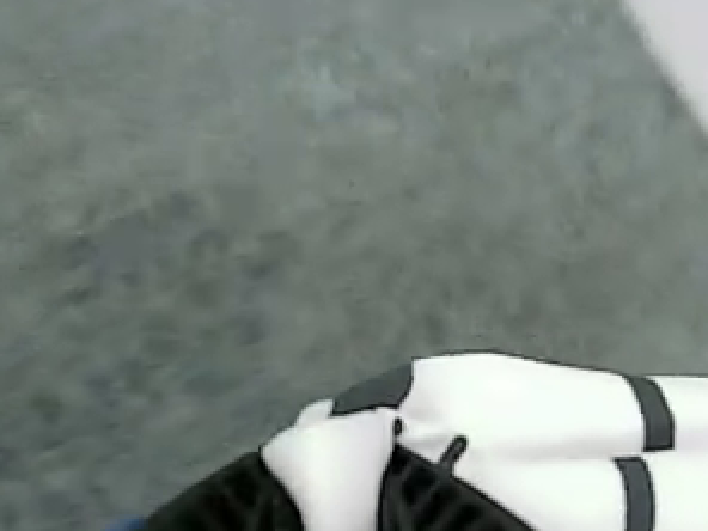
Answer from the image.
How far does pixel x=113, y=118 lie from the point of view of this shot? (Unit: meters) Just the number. 0.337
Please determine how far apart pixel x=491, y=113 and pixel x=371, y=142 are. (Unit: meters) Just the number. 0.056
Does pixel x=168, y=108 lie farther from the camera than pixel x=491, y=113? No
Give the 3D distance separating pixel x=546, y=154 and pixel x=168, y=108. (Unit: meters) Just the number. 0.145
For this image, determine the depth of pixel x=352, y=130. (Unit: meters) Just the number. 0.375
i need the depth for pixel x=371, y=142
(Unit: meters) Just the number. 0.376
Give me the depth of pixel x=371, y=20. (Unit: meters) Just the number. 0.405
